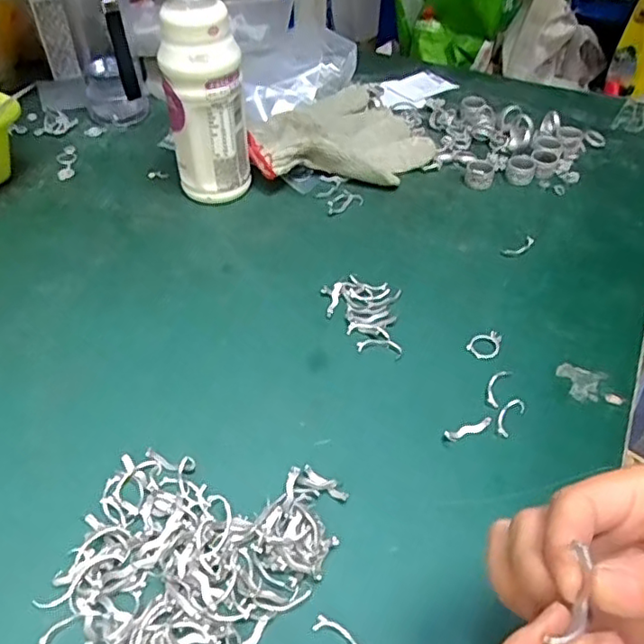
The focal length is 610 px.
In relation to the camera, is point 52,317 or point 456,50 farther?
point 456,50

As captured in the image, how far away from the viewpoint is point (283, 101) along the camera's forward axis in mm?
661

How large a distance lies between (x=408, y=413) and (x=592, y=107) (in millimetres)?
511

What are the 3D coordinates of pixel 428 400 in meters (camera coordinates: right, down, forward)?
(0.073, 0.053, 0.418)

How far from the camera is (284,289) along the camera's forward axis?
503mm

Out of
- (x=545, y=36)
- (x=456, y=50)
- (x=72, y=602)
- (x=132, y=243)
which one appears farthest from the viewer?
(x=456, y=50)

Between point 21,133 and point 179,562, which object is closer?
point 179,562

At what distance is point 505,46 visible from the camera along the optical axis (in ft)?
4.815

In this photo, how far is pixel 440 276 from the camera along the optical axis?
0.512 m

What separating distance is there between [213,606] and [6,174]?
468 mm

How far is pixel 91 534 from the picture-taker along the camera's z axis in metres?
0.343

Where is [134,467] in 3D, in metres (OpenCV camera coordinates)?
(-0.115, 0.089, 0.377)

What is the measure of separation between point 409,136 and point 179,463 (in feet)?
1.397

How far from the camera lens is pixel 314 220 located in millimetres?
560

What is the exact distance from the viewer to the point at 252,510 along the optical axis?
1.165ft

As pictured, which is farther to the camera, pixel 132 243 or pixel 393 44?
pixel 393 44

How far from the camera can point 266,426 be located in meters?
0.404

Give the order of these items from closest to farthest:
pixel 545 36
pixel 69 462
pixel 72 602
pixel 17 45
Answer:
pixel 72 602 → pixel 69 462 → pixel 17 45 → pixel 545 36

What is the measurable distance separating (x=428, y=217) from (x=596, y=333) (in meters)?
0.182

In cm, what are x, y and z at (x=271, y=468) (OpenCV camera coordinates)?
(-3.1, 9.0, 37.7)

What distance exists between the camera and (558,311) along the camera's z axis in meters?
0.488

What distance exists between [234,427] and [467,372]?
16.9 centimetres

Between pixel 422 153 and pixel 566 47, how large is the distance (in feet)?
3.995
